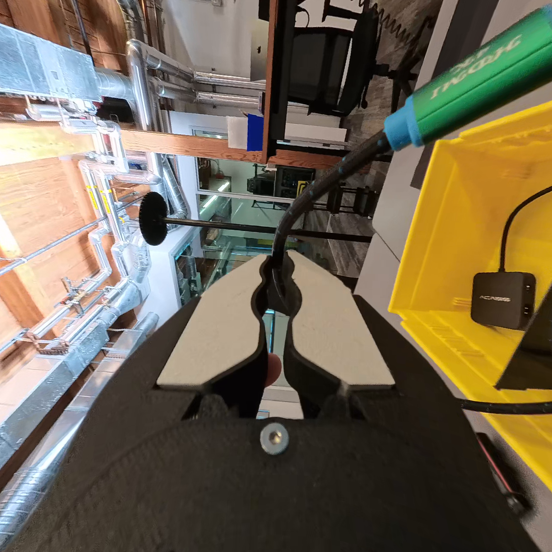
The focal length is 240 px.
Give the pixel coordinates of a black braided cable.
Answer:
(302,203)

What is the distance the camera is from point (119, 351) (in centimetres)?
315.5

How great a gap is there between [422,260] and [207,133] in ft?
13.866

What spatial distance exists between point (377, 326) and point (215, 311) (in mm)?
57

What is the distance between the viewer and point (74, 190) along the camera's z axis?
2849 mm

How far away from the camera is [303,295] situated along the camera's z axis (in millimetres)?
94

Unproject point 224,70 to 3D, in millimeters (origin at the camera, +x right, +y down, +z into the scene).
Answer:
(-790, -3179, 3644)

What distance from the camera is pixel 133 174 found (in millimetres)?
2871

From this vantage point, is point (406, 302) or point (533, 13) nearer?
point (533, 13)

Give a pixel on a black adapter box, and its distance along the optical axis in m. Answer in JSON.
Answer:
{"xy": [502, 301], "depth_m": 0.259}

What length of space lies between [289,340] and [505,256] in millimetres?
332

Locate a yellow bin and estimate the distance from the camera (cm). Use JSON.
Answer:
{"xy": [445, 206], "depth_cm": 27.5}

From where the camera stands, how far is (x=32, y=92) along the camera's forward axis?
4.987 ft

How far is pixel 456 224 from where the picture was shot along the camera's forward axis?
0.916ft

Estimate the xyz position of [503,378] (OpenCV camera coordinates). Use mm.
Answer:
(182, 82, 188)

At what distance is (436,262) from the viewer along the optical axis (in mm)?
298

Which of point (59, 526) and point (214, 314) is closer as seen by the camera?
point (59, 526)

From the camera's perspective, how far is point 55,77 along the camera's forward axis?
1.655 metres

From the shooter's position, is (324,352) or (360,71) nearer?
(324,352)

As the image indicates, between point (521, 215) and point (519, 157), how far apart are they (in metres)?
0.062

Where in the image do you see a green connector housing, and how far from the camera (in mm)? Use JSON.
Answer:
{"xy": [482, 85], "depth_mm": 57}
